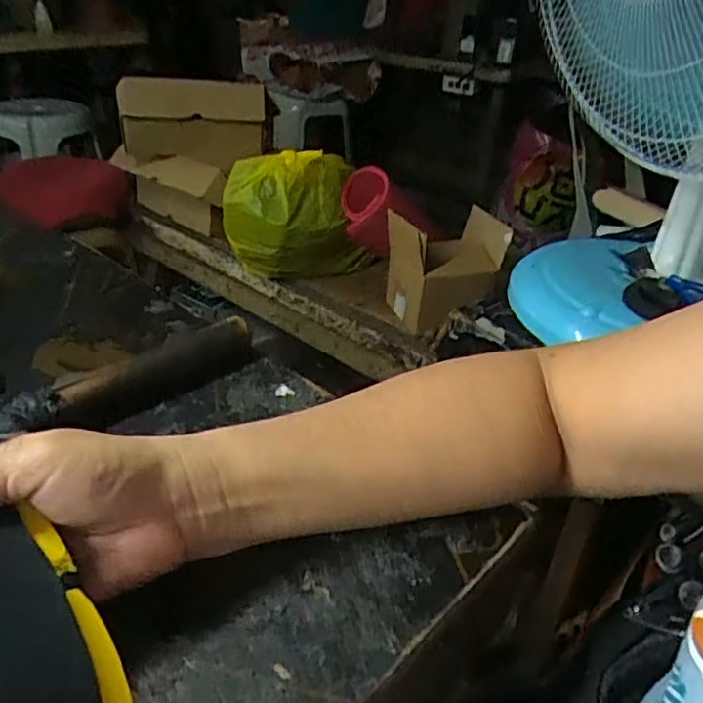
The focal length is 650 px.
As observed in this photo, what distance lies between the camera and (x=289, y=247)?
3.593 ft

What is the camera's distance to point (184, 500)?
289 mm

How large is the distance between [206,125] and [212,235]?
0.739 feet

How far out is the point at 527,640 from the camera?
1.292 feet

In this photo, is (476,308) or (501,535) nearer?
(501,535)

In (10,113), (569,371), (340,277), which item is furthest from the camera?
(10,113)

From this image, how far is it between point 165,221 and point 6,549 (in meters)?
1.251

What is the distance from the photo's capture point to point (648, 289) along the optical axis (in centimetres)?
68.5

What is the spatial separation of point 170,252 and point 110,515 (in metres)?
1.188

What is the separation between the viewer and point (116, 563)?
0.277 meters

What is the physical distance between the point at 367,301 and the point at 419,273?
15.3cm

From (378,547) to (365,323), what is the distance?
0.745m

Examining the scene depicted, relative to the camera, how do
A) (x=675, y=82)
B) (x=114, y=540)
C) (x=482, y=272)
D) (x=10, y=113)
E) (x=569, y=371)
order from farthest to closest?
(x=10, y=113) → (x=482, y=272) → (x=675, y=82) → (x=569, y=371) → (x=114, y=540)

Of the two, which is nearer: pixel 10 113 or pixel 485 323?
pixel 485 323

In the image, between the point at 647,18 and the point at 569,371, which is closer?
the point at 569,371

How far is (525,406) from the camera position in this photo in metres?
0.344

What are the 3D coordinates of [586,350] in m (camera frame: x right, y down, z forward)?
(0.128, -0.001, 0.354)

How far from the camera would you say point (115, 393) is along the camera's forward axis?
40.9 centimetres

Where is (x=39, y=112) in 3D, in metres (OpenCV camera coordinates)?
(-0.941, -0.720, 1.965)

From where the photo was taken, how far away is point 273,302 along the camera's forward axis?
122.2cm

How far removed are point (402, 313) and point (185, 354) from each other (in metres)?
0.669

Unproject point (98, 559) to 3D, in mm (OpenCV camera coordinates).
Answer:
(-108, 89, 278)

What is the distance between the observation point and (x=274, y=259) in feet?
3.675
